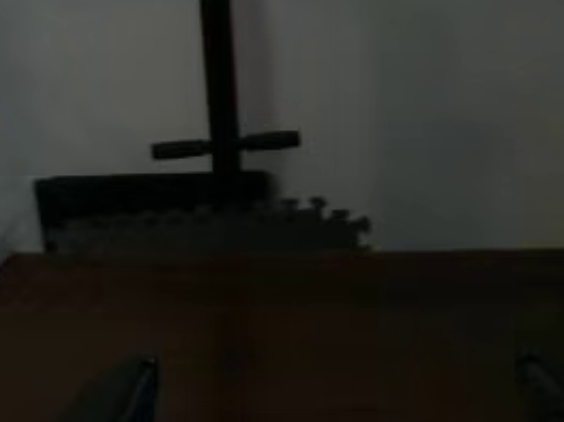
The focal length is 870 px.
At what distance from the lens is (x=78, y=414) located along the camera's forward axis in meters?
0.09

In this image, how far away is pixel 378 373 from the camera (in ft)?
1.56

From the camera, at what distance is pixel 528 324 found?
20.92 inches

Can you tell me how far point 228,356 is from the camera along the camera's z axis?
0.51 m

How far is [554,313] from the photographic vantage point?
0.54m

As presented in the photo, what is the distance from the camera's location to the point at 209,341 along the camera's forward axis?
52.7 cm

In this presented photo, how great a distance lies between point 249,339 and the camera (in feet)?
1.73
